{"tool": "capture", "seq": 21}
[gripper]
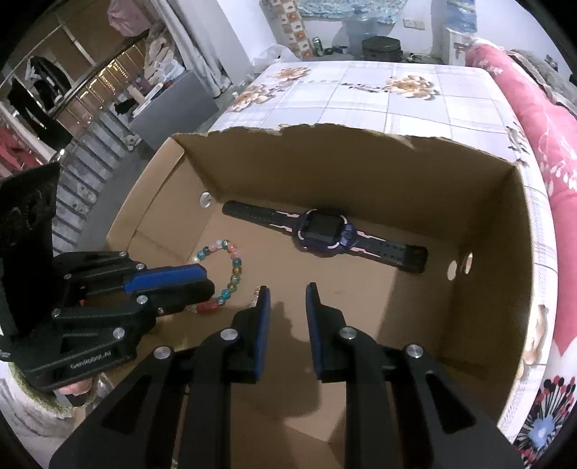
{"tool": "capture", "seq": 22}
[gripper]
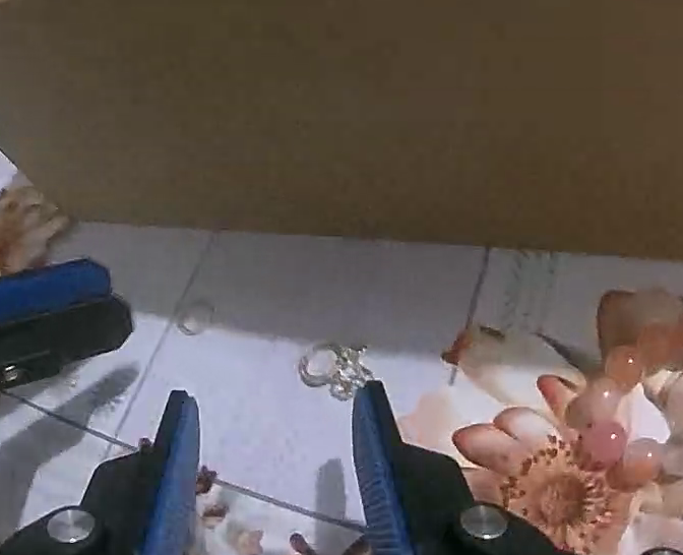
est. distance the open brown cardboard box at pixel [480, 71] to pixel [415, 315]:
3 inches
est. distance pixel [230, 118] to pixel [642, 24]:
4 inches
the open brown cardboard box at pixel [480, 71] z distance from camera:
5 inches
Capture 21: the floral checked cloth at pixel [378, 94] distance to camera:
11 inches
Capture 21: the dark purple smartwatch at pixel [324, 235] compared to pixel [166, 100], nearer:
the dark purple smartwatch at pixel [324, 235]
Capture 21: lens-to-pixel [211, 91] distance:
55 inches
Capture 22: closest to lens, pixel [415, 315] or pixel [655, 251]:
pixel [655, 251]
